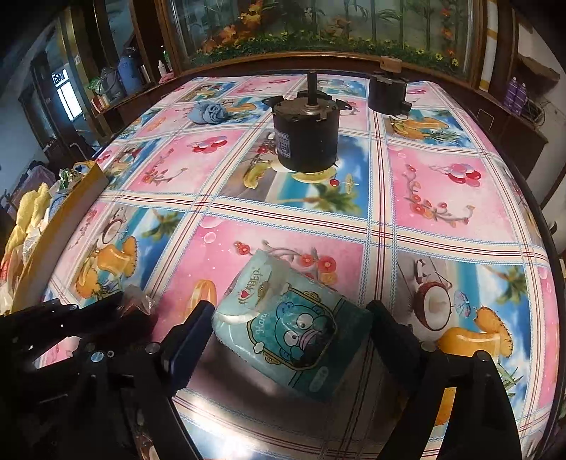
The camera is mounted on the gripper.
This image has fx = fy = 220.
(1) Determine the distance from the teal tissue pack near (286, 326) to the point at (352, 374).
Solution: 5.0 centimetres
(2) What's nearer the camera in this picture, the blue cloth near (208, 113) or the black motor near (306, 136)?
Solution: the black motor
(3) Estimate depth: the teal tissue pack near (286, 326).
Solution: 9.1 centimetres
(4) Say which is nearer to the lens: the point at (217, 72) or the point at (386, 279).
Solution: the point at (386, 279)
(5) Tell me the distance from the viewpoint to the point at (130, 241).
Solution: 16.8 centimetres
